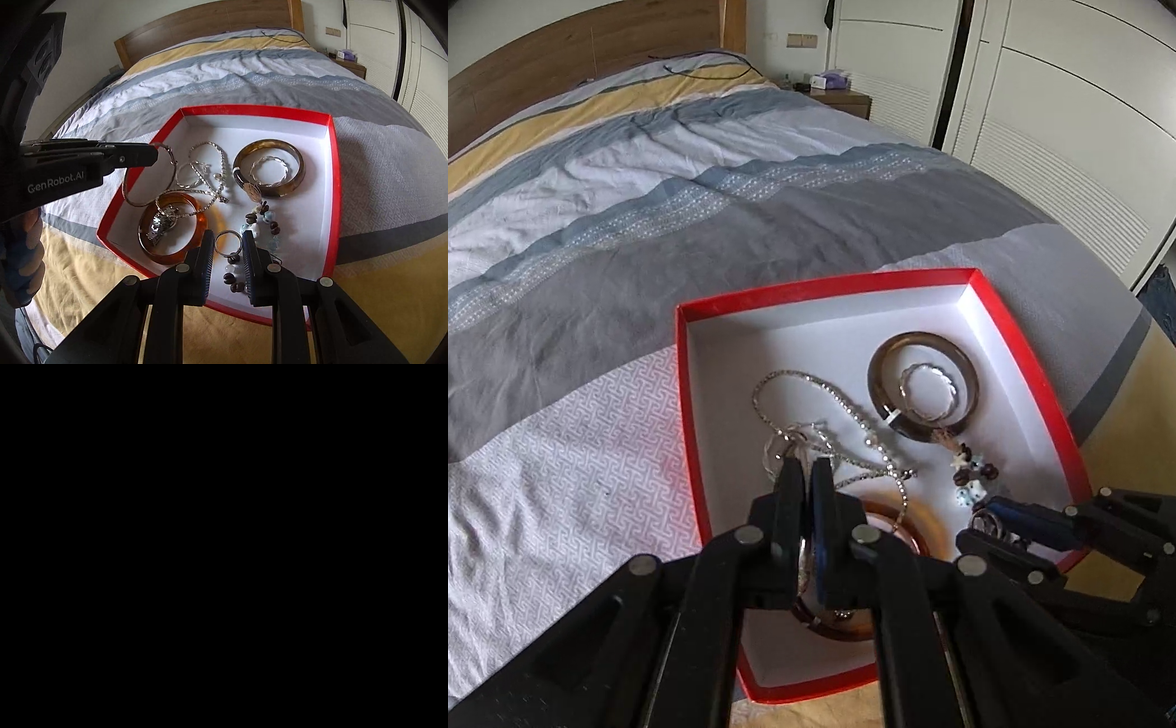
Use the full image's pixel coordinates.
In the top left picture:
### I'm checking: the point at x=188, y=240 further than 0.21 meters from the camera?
no

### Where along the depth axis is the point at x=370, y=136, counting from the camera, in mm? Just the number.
174

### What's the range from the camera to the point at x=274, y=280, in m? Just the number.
0.069

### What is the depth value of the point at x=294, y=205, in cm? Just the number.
15.2

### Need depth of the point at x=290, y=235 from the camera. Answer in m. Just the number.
0.137

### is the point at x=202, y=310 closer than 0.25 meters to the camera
yes

